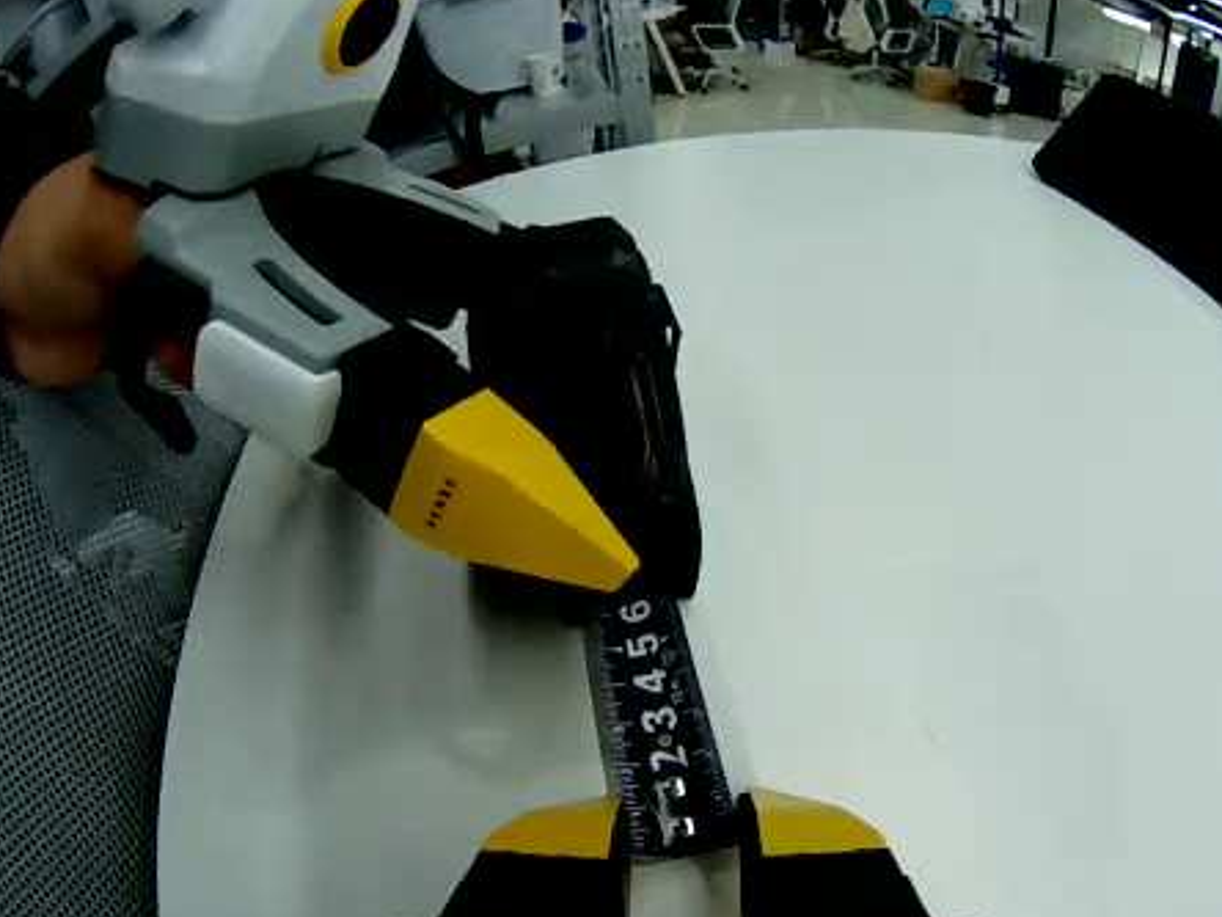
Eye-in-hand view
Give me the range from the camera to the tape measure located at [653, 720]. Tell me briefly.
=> I'd say 124 mm.
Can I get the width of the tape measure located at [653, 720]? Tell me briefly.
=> Just about 24 mm.
